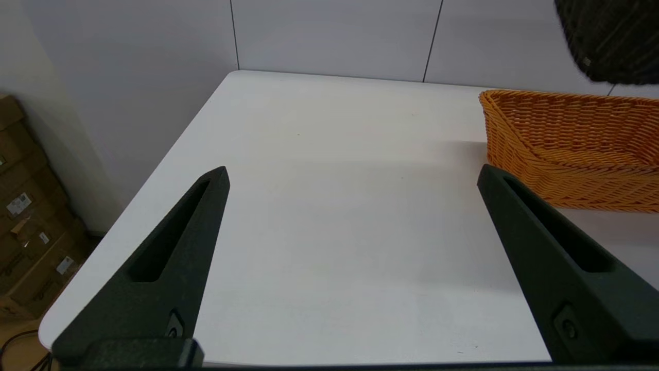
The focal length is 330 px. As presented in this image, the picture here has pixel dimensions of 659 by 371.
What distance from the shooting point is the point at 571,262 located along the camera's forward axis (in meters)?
0.08

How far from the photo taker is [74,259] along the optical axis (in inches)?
43.50

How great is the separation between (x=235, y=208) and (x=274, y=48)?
0.44 metres

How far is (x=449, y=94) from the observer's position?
716 mm

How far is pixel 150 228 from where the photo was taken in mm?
354

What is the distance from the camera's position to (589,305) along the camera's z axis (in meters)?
0.07

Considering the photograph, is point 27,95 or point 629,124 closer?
point 629,124

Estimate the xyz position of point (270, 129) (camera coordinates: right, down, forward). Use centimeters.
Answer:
(-10.4, -9.9, 53.7)

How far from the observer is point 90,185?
0.96m

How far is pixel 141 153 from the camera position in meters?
0.87

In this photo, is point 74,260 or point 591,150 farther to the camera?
point 74,260

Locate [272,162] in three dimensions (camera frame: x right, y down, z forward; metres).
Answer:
(-0.088, -0.040, 0.470)

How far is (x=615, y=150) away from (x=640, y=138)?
1.35 inches

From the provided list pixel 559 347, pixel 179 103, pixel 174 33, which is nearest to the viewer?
pixel 559 347

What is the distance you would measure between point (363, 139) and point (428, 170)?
0.388 feet

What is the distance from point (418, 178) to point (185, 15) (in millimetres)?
556

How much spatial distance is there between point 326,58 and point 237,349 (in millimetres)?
608

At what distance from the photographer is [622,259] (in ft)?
1.22

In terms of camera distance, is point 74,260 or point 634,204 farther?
point 74,260

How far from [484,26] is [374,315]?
637 millimetres

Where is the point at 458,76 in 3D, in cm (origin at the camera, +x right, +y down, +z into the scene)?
(27.8, -25.4, 74.1)

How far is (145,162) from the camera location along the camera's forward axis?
89.2 centimetres

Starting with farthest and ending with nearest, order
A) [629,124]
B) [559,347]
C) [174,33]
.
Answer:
1. [174,33]
2. [629,124]
3. [559,347]
